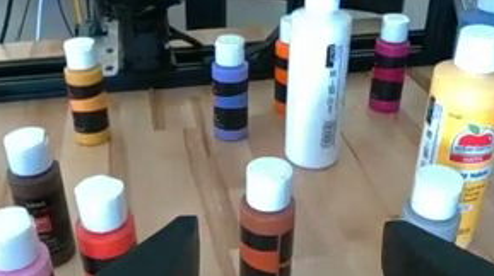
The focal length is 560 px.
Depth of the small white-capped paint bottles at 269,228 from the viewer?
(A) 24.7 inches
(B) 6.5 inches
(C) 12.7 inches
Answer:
C
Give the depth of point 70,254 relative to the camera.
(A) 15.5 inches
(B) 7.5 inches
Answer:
A
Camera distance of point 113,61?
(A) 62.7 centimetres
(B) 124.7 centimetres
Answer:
A
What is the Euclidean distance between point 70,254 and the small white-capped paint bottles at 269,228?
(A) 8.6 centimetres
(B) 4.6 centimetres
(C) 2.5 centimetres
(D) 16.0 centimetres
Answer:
D
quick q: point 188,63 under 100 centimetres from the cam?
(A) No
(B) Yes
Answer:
B
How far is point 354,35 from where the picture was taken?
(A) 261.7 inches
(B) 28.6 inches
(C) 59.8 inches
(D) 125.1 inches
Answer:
B
